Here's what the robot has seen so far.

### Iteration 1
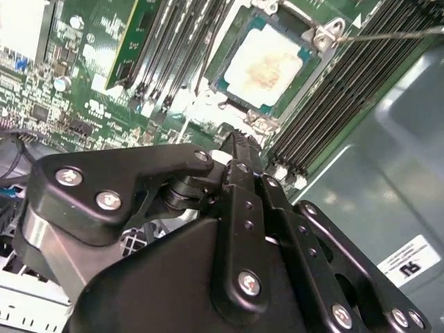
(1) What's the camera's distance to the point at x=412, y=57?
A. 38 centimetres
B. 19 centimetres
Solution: B
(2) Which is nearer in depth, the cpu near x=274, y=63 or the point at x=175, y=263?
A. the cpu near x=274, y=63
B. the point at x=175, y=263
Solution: B
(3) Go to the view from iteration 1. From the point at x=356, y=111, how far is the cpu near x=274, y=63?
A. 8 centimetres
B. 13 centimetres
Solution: A

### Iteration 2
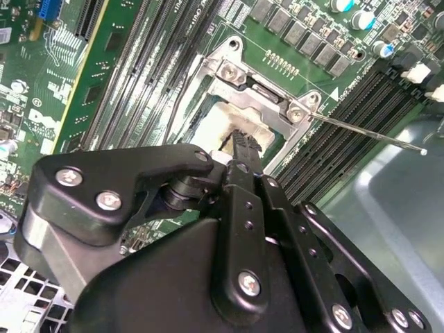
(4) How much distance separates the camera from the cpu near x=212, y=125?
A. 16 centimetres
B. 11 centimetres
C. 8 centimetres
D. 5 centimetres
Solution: A
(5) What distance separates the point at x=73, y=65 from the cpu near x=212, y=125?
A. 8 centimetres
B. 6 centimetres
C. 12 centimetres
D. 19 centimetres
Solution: A
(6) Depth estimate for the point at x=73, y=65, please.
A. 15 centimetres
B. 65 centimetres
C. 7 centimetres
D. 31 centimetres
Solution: A
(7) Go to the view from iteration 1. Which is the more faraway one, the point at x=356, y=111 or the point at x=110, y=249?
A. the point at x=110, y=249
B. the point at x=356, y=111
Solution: B
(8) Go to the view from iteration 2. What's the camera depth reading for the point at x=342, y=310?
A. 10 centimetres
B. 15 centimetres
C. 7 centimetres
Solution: C
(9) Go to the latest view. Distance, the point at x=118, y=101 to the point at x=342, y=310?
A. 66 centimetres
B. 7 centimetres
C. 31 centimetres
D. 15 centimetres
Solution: D
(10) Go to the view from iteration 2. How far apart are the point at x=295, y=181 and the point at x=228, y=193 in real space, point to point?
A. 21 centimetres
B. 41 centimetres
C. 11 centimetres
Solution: C
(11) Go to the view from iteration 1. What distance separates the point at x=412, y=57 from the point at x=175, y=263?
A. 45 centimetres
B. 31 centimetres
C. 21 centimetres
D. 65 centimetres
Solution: C
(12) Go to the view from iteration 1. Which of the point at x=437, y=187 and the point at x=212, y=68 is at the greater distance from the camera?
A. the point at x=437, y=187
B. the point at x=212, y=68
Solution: B
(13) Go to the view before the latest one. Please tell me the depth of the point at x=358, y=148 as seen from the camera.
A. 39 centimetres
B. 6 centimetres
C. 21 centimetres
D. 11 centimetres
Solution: C
